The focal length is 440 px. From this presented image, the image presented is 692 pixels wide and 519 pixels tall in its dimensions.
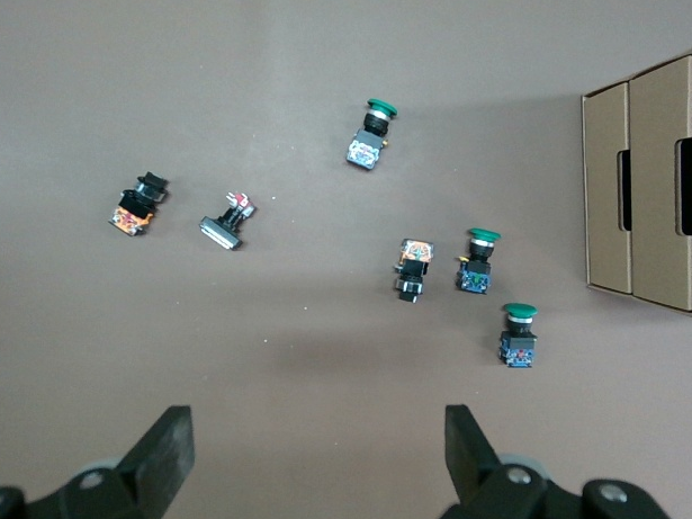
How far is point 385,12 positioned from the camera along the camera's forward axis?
1.721ft

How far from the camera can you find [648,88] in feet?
1.443

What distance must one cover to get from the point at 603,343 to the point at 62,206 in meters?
0.726

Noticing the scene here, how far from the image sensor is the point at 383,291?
56.4 cm

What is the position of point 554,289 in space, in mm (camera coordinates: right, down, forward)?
(275, 40, 574)

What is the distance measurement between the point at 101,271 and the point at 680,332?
77.0cm

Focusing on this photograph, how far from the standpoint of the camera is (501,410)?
59.0cm

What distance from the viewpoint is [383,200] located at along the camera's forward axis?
21.69 inches

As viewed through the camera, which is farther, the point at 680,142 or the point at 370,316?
the point at 370,316

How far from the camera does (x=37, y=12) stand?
1.673 ft

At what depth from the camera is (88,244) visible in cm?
54.3

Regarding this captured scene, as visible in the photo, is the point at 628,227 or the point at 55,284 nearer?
the point at 628,227

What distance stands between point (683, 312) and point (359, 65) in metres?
0.439

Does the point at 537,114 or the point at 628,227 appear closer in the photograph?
the point at 628,227

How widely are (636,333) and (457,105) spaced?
391 mm

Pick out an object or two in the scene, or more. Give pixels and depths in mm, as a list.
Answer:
- cardboard boxes (647, 191): 455 mm
- green-capped push buttons (478, 260): 547 mm

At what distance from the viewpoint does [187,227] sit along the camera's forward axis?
545 millimetres

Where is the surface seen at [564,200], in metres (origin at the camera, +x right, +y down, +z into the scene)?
(0.282, -0.076, 0.561)
